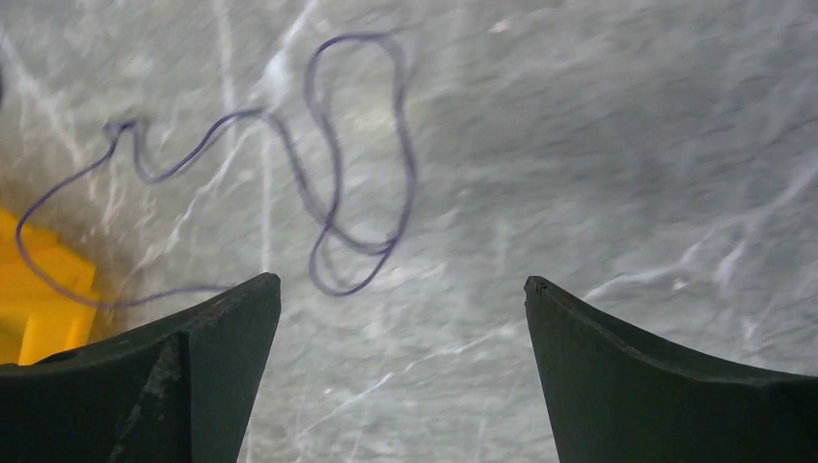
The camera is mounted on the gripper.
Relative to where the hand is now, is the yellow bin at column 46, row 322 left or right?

Left.

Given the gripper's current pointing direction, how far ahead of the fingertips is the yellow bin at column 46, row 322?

2.5 centimetres.

